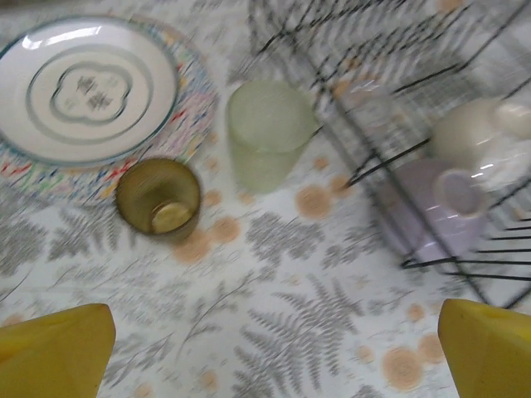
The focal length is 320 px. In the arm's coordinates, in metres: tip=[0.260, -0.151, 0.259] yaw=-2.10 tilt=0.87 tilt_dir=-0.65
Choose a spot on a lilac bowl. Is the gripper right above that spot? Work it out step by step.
Lilac bowl: at (446, 195)
Going straight down, the gripper lands at: (239, 333)
Offset right in the image ~ 0.187 m
Offset up in the image ~ 0.115 m
Image right, in the arm's axes = (cos(yaw), sin(yaw)) = (cos(-2.10), sin(-2.10)) = (-0.505, -0.863)
Image up, in the arm's axes = (-sin(yaw), cos(yaw)) = (0.863, -0.505)
Move = offset right * image right + offset up * image up = 0.187 * (-0.505, -0.863) + 0.115 * (0.863, -0.505) = (0.005, -0.219) m
Target = tip + move = (0.260, -0.151) + (0.005, -0.219) = (0.265, -0.370) m
Length of the move = sqrt(0.005**2 + (-0.219)**2) = 0.219 m
Lined up (within 0.02 m)? 0.219 >= 0.02, so no
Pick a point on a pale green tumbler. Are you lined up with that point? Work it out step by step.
Pale green tumbler: at (271, 122)
Going straight down, the gripper lands at: (239, 333)
Offset right in the image ~ 0.018 m
Offset up in the image ~ 0.165 m
Image right, in the arm's axes = (cos(yaw), sin(yaw)) = (cos(-2.10), sin(-2.10)) = (-0.505, -0.863)
Image up, in the arm's axes = (-sin(yaw), cos(yaw)) = (0.863, -0.505)
Move = offset right * image right + offset up * image up = 0.018 * (-0.505, -0.863) + 0.165 * (0.863, -0.505) = (0.133, -0.099) m
Target = tip + move = (0.260, -0.151) + (0.133, -0.099) = (0.393, -0.250) m
Length of the move = sqrt(0.133**2 + (-0.099)**2) = 0.166 m
Lined up (within 0.02 m)? 0.166 >= 0.02, so no
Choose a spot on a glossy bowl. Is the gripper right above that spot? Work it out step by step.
Glossy bowl: at (158, 184)
Going straight down, the gripper lands at: (239, 333)
Offset right in the image ~ -0.087 m
Offset up in the image ~ 0.138 m
Image right, in the arm's axes = (cos(yaw), sin(yaw)) = (cos(-2.10), sin(-2.10)) = (-0.505, -0.863)
Image up, in the arm's axes = (-sin(yaw), cos(yaw)) = (0.863, -0.505)
Move = offset right * image right + offset up * image up = -0.087 * (-0.505, -0.863) + 0.138 * (0.863, -0.505) = (0.163, 0.005) m
Target = tip + move = (0.260, -0.151) + (0.163, 0.005) = (0.423, -0.146) m
Length of the move = sqrt(0.163**2 + 0.005**2) = 0.163 m
Lined up (within 0.02 m)? 0.163 >= 0.02, so no
